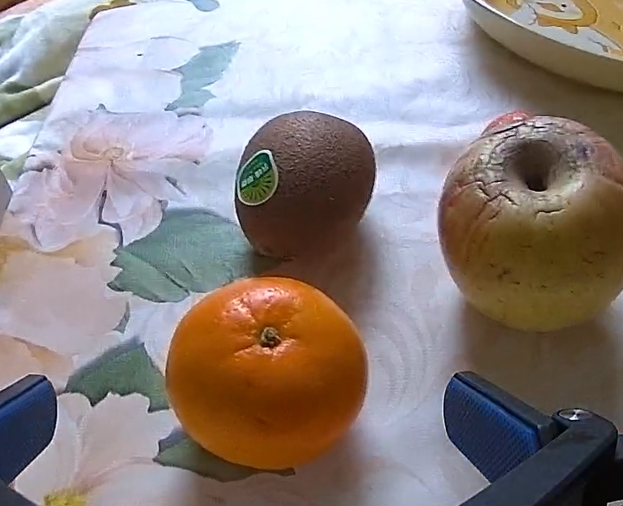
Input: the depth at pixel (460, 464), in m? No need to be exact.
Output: Roughly 0.17 metres.
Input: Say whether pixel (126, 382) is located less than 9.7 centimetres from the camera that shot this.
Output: No.
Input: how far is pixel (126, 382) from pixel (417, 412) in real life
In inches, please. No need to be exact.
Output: Roughly 4 inches.
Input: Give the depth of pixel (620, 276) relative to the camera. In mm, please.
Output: Roughly 170 millimetres.
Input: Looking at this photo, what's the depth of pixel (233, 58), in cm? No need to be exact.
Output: Roughly 32 centimetres.
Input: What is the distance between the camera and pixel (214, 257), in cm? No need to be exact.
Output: Roughly 23 centimetres.
